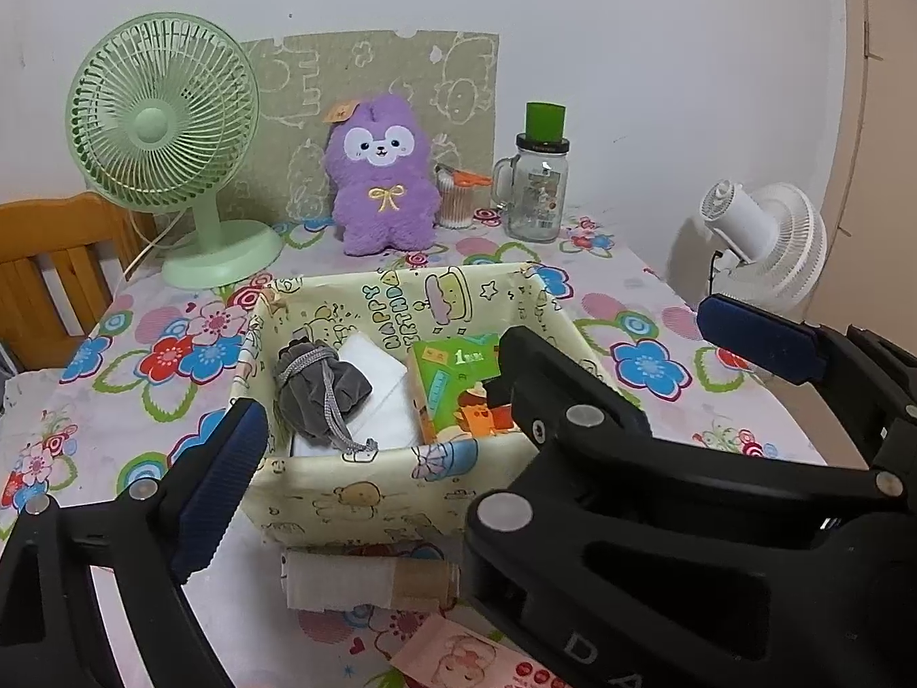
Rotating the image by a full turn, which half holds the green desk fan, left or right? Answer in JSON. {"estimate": "left"}
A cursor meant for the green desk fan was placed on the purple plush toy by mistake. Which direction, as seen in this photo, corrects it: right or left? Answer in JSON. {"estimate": "left"}
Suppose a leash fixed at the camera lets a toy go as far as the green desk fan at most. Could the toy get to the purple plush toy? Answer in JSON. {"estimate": "no"}
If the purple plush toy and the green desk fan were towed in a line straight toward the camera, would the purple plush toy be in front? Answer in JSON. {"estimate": "no"}
